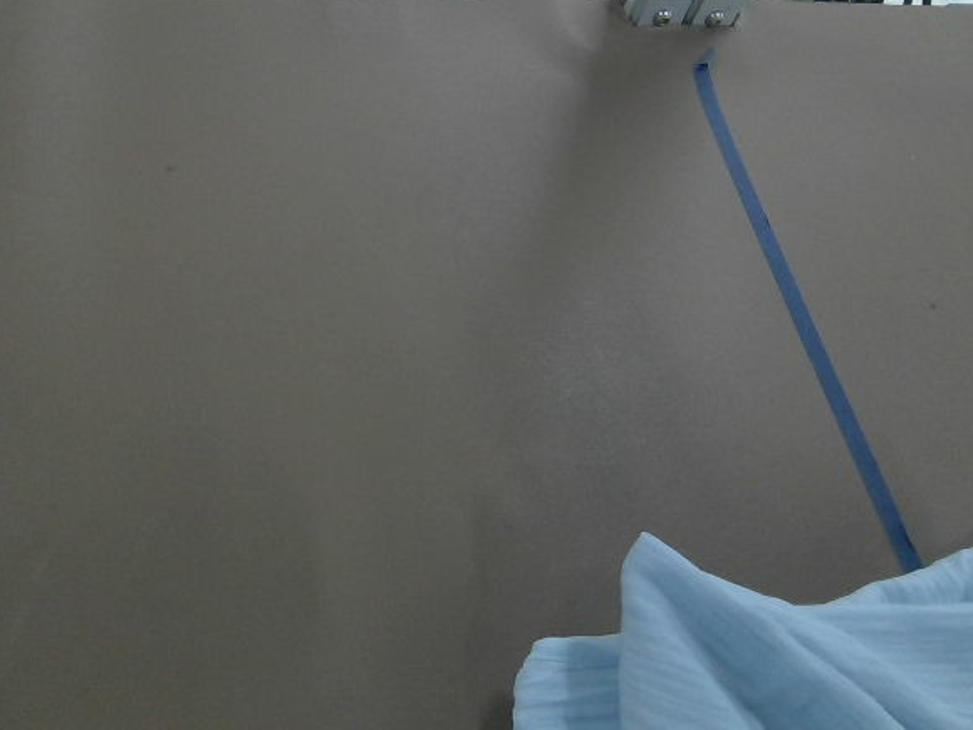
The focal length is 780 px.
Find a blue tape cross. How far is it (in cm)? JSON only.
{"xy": [863, 453], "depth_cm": 33.0}
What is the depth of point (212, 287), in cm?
32.2
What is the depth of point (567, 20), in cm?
43.1
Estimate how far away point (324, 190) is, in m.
0.354
